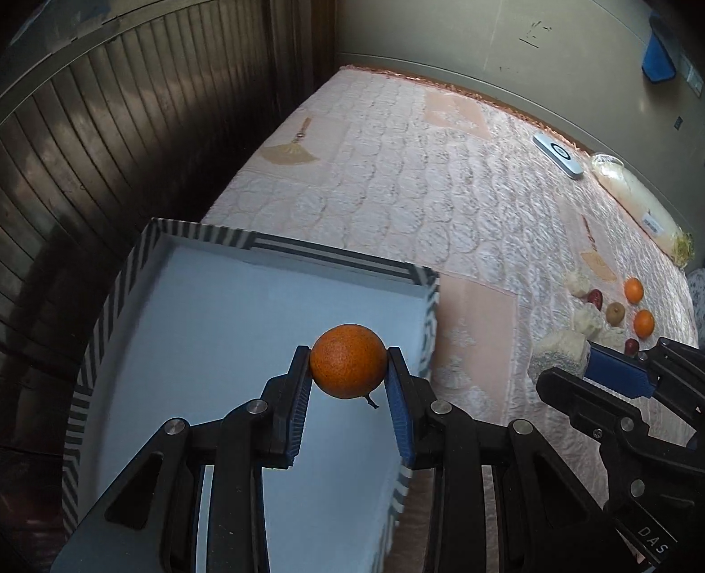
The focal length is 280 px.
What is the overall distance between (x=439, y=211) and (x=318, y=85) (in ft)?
1.83

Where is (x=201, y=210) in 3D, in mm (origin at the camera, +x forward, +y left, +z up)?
(377, 235, 120)

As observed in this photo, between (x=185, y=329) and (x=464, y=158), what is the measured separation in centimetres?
34.1

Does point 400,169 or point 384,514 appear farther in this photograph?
point 400,169

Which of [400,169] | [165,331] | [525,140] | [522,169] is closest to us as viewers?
[165,331]

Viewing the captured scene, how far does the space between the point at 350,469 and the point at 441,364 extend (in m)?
0.09

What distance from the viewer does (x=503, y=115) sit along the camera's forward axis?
376 mm

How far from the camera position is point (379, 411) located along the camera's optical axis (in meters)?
0.16

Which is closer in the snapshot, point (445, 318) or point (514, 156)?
point (445, 318)

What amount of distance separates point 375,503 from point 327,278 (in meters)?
0.16

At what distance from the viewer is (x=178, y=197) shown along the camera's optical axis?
31.5 cm

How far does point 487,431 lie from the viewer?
0.07 metres

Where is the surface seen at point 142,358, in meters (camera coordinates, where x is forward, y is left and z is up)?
(0.162, 0.160, -0.054)

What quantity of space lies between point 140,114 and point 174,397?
0.962 feet

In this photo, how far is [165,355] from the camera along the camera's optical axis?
16.6cm

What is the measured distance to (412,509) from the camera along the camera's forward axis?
132 mm

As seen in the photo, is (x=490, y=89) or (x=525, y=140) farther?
(x=490, y=89)

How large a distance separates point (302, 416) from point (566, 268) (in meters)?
0.29

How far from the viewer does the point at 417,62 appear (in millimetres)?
510

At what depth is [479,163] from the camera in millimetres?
290

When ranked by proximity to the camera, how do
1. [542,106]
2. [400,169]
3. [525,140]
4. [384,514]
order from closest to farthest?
1. [384,514]
2. [400,169]
3. [525,140]
4. [542,106]

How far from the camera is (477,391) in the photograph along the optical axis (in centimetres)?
17.0

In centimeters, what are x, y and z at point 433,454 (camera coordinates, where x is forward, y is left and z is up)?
(6.5, -2.3, -4.7)
